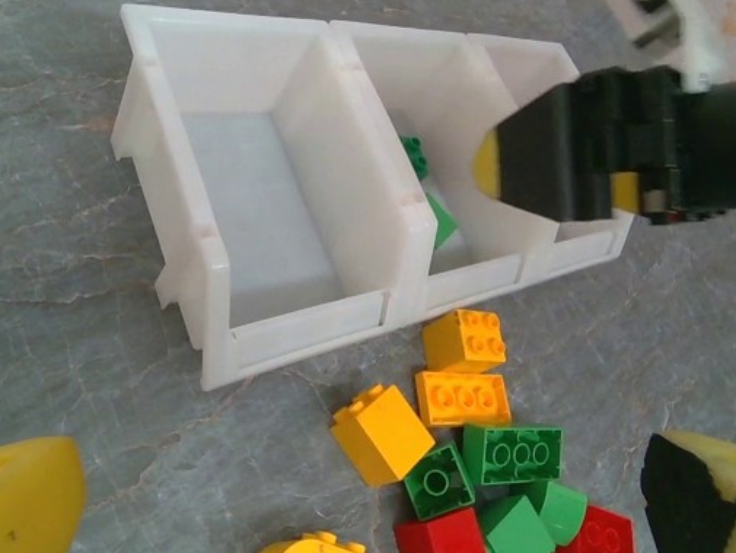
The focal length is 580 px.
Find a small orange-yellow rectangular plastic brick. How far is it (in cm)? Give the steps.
Position in the image: (379, 431)
Endpoints: (356, 398), (407, 472)
Span in pixels = √((407 − 356)² + (472 − 398)²) = 90 px
Real span ≈ 4.5 cm
Depth = focal length × real span ÷ span in pixels = 580 × 4.5 ÷ 90 = 29.0 cm
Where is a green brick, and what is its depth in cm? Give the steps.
Position in the image: (437, 483)
Endpoints: (408, 492), (465, 472)
Span in pixels = √((465 − 408)² + (492 − 472)²) = 60 px
Real span ≈ 3.2 cm
Depth = focal length × real span ÷ span in pixels = 580 × 3.2 ÷ 60 = 30.9 cm
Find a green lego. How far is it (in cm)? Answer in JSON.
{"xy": [519, 542], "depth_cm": 30.3}
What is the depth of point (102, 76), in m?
0.340
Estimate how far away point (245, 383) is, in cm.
30.0
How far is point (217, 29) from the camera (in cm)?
29.7
